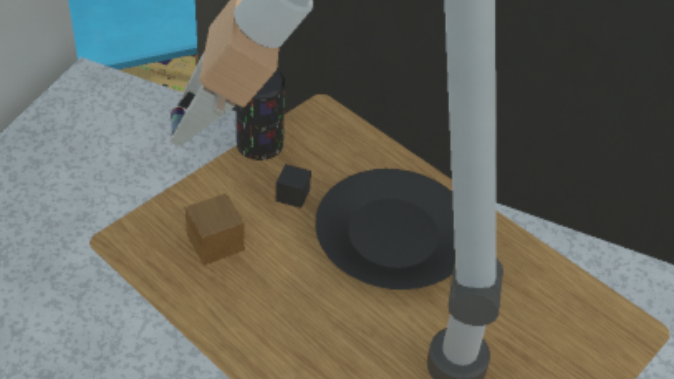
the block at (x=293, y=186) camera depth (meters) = 1.25
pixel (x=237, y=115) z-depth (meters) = 1.29
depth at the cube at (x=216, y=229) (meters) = 1.17
